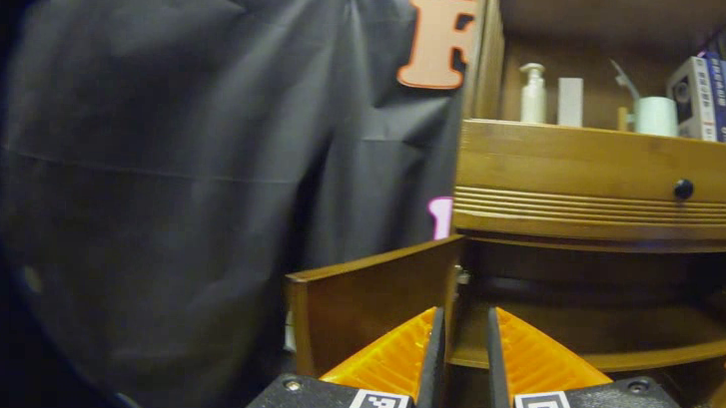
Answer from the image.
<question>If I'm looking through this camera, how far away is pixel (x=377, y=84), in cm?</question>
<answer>around 75.7 centimetres</answer>
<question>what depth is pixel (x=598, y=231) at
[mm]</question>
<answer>around 239 millimetres</answer>
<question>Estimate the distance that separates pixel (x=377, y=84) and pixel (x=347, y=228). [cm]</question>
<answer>around 41.1 centimetres</answer>
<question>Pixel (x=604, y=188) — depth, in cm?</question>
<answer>around 23.7 centimetres</answer>
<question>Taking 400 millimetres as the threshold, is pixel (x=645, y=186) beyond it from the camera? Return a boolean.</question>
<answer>false</answer>
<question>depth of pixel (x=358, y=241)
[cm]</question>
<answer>around 75.7 centimetres</answer>
